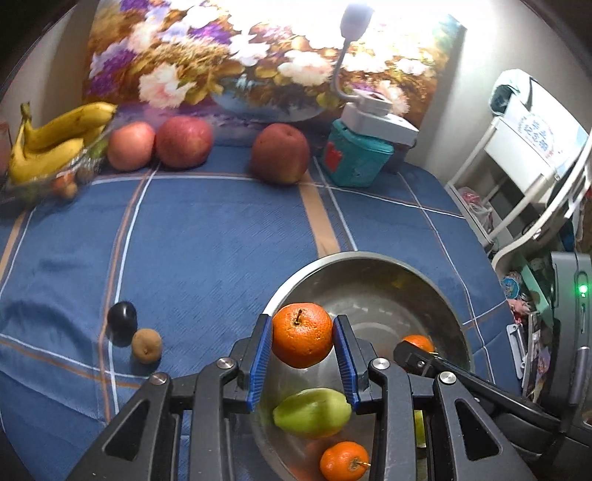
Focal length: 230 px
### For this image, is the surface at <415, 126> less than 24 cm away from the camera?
no

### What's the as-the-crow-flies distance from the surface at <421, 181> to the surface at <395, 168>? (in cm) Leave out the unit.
10.4

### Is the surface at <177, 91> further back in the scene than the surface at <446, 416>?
yes

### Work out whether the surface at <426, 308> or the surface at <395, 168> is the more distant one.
surface at <395, 168>

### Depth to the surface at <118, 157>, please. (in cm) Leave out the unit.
19.5

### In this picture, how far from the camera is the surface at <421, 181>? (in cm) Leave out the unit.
45.3

